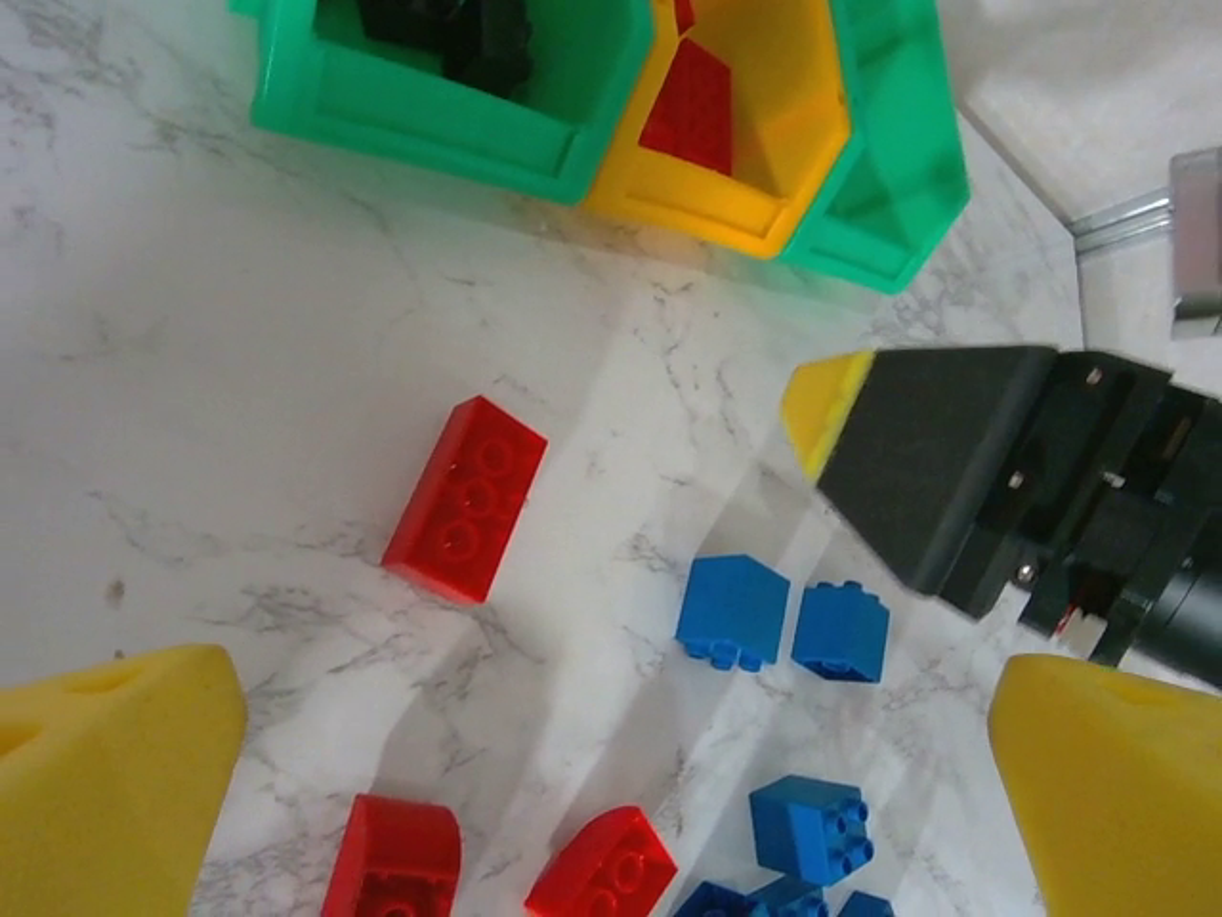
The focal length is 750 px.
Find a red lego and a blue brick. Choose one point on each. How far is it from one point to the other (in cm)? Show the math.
Red lego: at (455, 526), depth ≈ 24.4 cm
Blue brick: at (732, 616), depth ≈ 30.6 cm
Difference across the image ≈ 10.9 cm
Depth difference = 30.6 − 24.4 = 6.2 cm
Total distance = √(difference across the image² + depth difference²) = √(10.9² + 6.2²) = 12.5 cm
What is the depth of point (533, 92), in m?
0.29
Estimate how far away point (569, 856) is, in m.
0.27
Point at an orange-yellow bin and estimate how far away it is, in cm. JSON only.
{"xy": [774, 42], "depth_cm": 36.1}
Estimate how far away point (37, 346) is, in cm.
19.8
